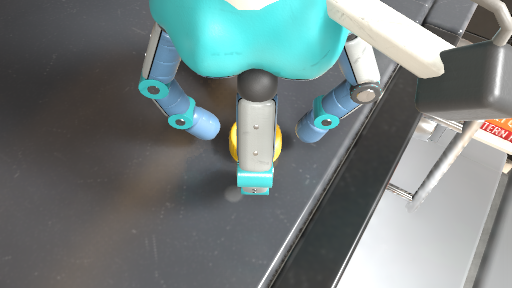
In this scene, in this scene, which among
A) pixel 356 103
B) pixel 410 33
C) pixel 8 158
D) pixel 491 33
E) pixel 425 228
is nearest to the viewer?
pixel 410 33

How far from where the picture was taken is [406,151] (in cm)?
58.6

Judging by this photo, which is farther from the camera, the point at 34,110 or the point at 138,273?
the point at 34,110

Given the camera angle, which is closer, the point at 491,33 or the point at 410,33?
the point at 410,33

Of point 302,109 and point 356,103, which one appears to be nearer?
point 356,103

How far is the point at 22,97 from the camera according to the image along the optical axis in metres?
0.282

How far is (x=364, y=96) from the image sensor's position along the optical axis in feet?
0.689

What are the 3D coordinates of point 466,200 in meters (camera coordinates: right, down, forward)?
(0.265, 0.071, 0.547)

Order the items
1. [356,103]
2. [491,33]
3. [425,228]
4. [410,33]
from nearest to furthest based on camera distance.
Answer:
[410,33], [356,103], [425,228], [491,33]

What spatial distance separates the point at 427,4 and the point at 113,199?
0.893 feet

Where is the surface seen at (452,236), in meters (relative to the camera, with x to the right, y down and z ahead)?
(0.235, 0.111, 0.521)

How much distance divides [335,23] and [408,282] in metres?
0.422

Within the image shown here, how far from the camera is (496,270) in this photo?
50.3 cm

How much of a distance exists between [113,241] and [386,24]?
17.5 cm

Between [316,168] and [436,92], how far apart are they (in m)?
0.138

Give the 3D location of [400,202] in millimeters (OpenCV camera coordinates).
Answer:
(181, 73, 544)

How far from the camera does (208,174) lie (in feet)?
0.828

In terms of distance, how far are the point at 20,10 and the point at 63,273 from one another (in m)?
0.213

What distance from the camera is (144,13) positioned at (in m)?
0.327

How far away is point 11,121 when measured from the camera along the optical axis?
0.889 ft

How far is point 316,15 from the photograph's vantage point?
13.8 cm

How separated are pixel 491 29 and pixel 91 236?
1269mm

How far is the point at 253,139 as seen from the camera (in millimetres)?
169
